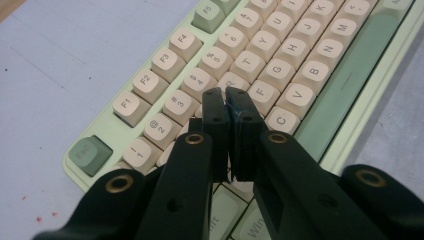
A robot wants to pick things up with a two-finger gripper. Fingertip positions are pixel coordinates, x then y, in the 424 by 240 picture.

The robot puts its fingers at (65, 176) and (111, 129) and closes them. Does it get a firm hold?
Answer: Yes

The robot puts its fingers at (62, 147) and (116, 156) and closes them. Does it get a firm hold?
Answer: No

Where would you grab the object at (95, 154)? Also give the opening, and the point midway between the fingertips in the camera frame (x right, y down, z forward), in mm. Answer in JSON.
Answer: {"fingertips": [[70, 183], [112, 130]], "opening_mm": 38, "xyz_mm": [-74, 22, 132]}

